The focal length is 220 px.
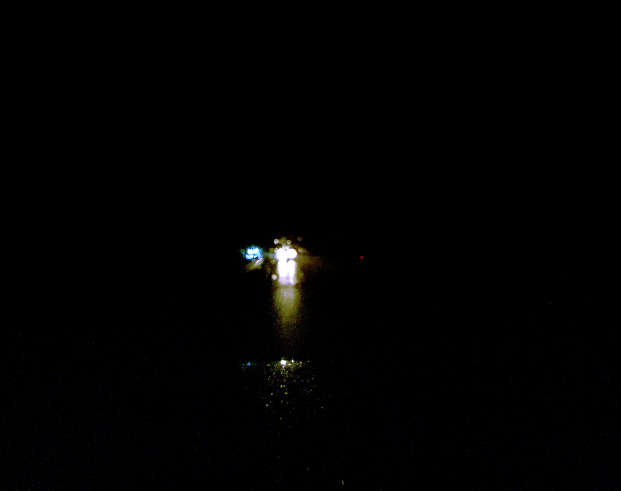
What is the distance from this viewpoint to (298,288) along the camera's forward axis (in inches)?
347

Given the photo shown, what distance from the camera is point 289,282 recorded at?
10.4 meters

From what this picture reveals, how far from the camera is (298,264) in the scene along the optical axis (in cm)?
1970

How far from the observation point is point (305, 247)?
4345cm

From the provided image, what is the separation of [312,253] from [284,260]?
16270 mm

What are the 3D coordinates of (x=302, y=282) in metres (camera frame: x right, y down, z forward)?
(-0.41, 1.62, 10.16)

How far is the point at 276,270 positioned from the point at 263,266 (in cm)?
247

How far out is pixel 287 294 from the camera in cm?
791

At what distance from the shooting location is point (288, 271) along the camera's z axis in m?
15.3

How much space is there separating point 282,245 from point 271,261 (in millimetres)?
34361

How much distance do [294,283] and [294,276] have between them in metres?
2.52

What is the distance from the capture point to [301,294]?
7833 millimetres

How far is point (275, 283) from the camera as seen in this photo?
10.2m

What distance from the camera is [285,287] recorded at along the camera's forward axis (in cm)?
915

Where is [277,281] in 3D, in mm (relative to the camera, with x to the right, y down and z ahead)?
(-1717, 1665, 10923)

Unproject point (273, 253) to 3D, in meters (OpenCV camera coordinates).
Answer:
(-9.18, 1.32, 52.48)
